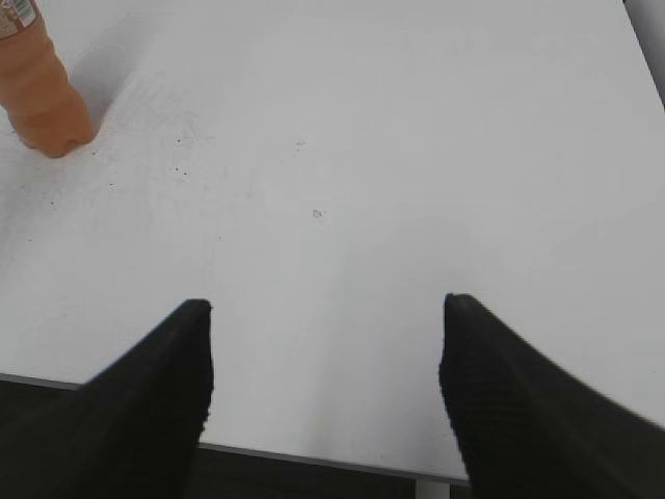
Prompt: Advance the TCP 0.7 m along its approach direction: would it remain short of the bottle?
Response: nope

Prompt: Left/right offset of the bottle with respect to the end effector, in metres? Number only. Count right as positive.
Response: -0.226

